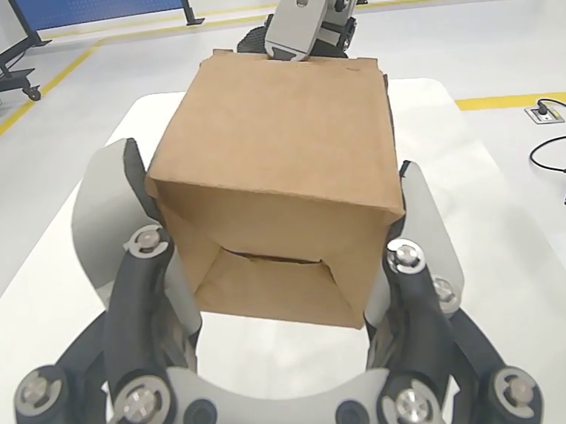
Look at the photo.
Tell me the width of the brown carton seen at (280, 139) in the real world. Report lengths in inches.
3.1 in

